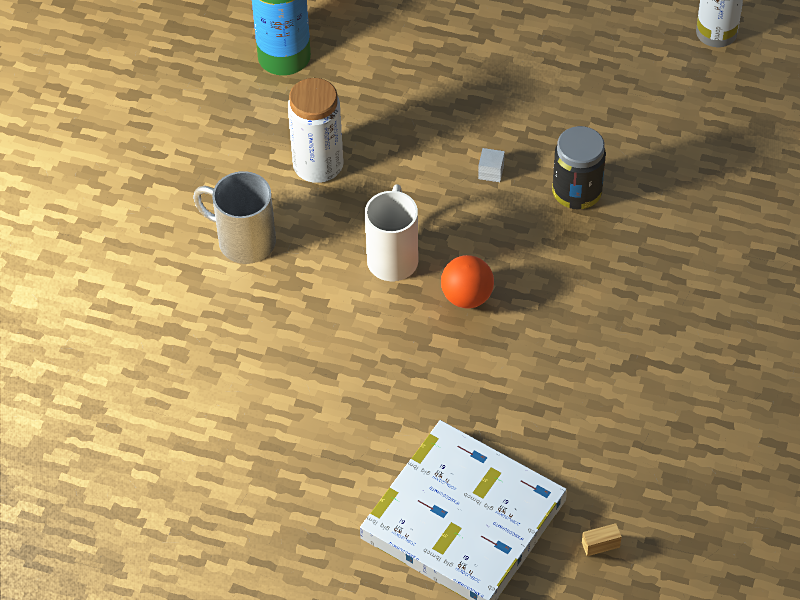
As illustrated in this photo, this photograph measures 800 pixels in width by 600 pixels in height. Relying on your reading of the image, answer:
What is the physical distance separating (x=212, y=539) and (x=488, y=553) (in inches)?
13.43

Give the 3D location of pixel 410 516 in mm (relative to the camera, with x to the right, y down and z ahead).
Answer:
(13, 264, 2703)

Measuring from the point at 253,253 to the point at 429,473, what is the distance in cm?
41.4

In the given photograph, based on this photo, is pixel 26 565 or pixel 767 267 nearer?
pixel 26 565

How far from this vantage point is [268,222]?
2.915 meters

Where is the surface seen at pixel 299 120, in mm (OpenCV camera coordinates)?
(-133, -237, 2928)

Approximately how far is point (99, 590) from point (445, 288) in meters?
0.592

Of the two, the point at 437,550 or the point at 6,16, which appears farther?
the point at 6,16

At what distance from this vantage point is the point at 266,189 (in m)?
2.915

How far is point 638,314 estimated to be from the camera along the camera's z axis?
2.903 m

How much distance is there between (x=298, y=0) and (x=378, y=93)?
0.604ft

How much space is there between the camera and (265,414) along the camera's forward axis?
2.824m

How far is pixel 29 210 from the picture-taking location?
301.5 cm

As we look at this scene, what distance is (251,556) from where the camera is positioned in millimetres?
2709

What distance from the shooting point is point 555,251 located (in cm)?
296.2

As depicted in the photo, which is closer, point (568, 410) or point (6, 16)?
point (568, 410)

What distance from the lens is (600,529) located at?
2692mm
